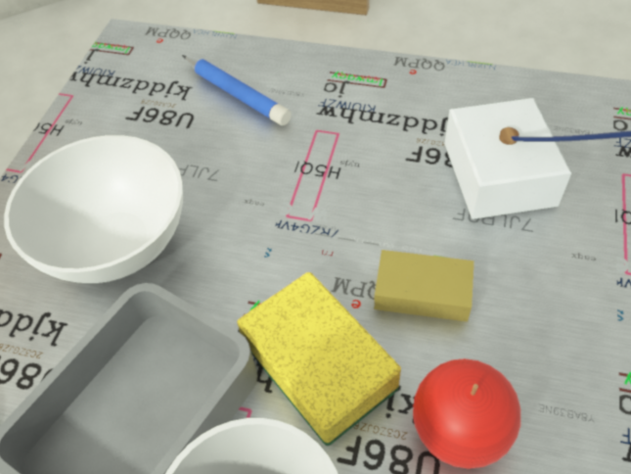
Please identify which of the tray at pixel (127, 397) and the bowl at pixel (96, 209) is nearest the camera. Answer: tray
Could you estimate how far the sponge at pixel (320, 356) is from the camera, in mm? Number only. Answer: 420
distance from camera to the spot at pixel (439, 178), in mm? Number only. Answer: 547
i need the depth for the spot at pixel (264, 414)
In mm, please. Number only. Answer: 434
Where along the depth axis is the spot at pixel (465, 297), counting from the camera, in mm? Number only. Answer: 455
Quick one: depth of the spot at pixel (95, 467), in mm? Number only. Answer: 416
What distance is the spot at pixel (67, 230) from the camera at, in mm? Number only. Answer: 525
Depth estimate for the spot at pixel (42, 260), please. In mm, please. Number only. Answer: 485
